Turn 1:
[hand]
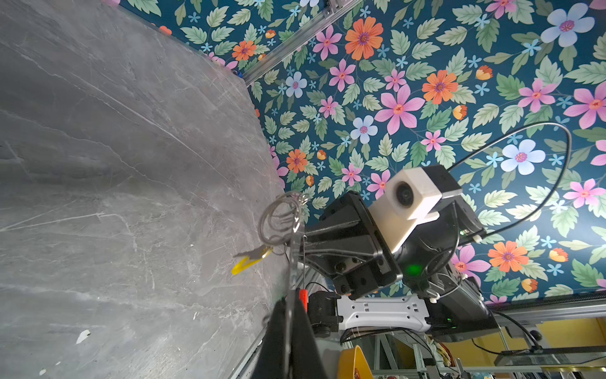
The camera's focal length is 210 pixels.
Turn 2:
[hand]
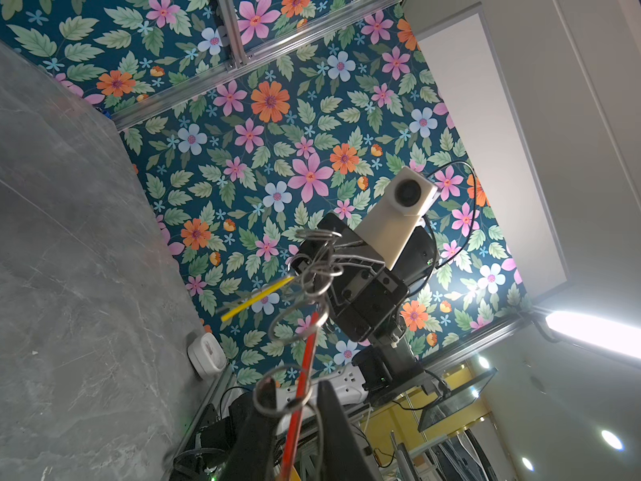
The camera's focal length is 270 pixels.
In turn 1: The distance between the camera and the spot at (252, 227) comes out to 57.3 centimetres.
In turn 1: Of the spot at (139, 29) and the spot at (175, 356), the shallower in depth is the spot at (175, 356).
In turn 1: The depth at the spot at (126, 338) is 27.8 centimetres.
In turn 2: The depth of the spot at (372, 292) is 24.8 centimetres.
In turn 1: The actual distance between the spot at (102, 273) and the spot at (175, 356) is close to 15.7 centimetres.
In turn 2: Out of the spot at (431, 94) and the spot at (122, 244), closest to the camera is the spot at (122, 244).
